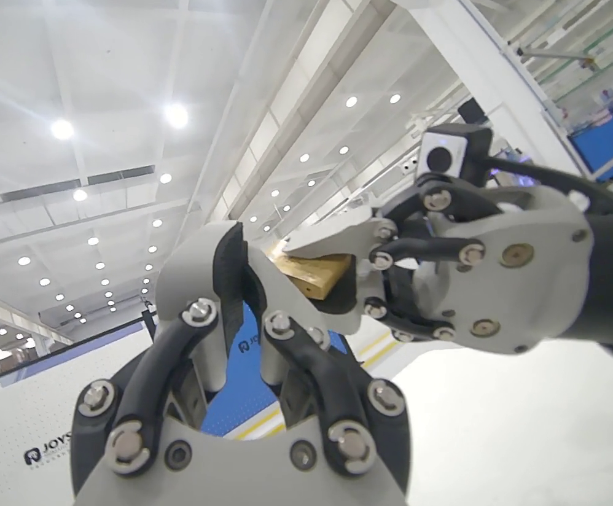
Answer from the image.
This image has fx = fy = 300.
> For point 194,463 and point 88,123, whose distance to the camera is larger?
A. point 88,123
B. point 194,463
A
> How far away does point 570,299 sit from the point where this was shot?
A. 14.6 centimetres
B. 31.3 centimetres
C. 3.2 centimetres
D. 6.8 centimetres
A
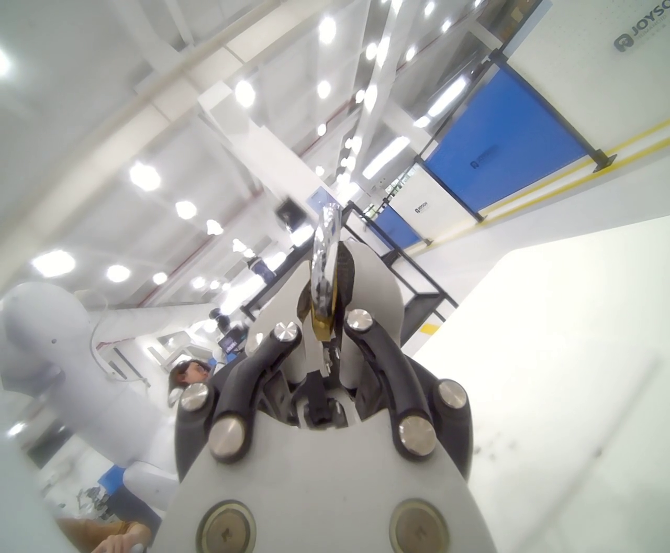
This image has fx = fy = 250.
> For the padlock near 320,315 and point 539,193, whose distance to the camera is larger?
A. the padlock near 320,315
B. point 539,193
B
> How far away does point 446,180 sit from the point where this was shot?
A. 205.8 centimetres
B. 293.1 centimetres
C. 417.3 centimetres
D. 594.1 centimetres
B
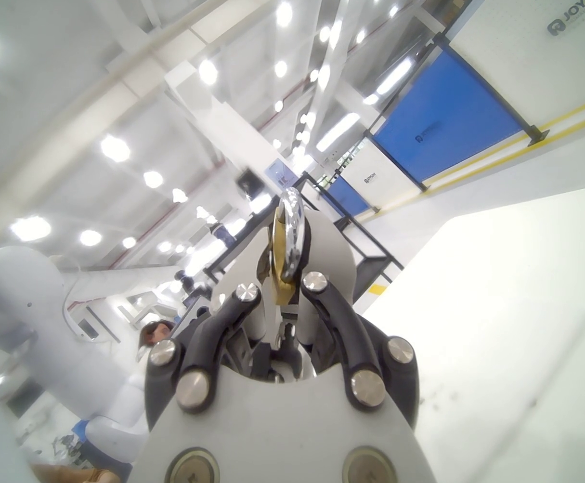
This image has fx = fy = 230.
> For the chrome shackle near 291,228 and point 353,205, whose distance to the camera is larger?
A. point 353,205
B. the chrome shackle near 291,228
A
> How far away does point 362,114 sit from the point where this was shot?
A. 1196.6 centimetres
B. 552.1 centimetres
B
